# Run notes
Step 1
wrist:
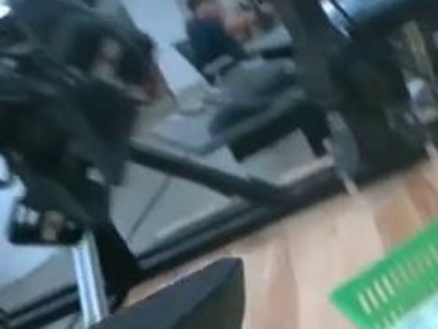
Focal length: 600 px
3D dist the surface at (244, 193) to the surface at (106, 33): 0.354 m.
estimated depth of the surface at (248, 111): 1.118 m.
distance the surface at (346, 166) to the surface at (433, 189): 0.145 m.
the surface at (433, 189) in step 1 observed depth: 0.604 m.
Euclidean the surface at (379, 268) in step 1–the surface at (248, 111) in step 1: 0.734 m.
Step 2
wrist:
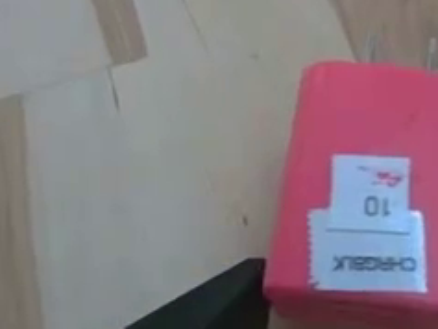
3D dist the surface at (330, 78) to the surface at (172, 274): 0.051 m.
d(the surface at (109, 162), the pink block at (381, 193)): 0.067 m.
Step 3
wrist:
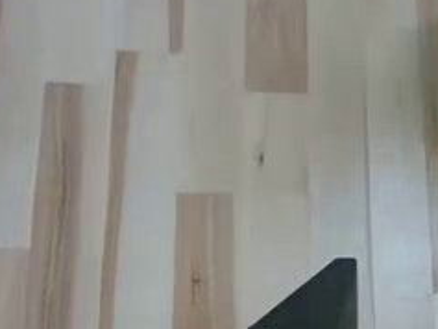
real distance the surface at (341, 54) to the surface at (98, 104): 0.175 m.
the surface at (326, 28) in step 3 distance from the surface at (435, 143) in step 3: 0.120 m.
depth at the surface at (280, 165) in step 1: 1.105 m.
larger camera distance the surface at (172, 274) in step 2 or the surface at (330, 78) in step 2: The surface at (172, 274) in step 2.
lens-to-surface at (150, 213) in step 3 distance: 0.419 m.
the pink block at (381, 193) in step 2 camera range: 0.087 m.
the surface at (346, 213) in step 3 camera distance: 0.417 m.
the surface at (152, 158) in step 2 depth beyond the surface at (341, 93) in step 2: 0.039 m.
